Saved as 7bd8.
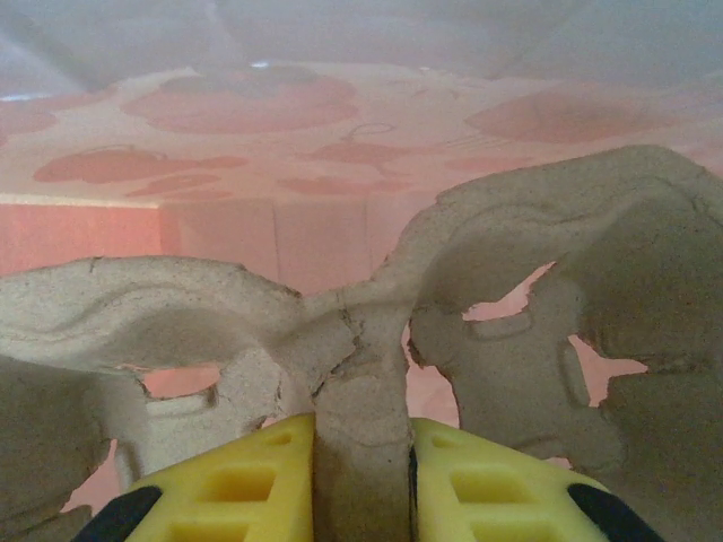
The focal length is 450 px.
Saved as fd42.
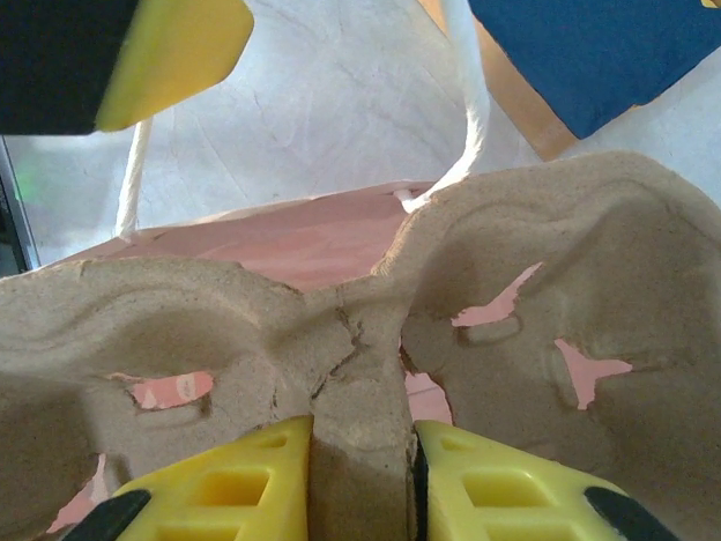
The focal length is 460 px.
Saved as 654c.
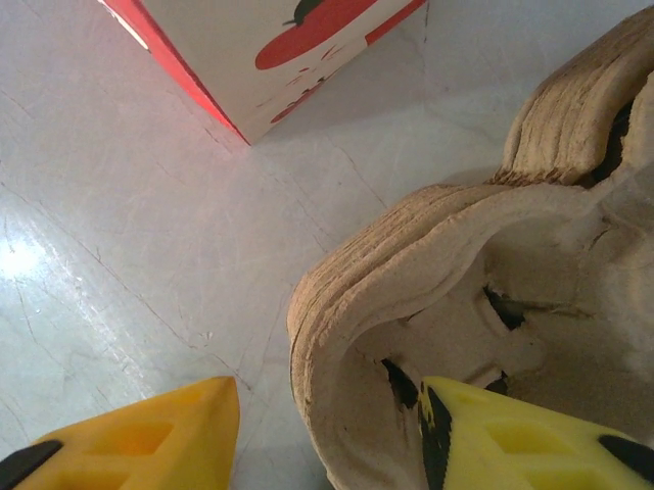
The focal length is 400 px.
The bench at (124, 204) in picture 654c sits 18.7 cm from the camera.
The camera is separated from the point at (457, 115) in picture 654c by 19.4 cm.
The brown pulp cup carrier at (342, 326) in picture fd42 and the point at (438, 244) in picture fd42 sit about 2.4 cm from each other.
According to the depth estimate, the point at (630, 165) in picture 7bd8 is 9.3 cm from the camera.
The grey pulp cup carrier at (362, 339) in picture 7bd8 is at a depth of 8.4 cm.
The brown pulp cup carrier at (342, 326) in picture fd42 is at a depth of 8.5 cm.
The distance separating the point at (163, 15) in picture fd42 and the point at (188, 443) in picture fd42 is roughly 8.9 cm.
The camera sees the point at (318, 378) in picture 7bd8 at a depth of 8.3 cm.
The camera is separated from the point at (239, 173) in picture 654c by 19.0 cm.
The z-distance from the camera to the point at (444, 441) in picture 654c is 7.6 cm.
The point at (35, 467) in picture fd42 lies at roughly 10.5 cm from the camera.
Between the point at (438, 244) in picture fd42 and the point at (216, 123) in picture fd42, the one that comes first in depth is the point at (438, 244) in picture fd42.
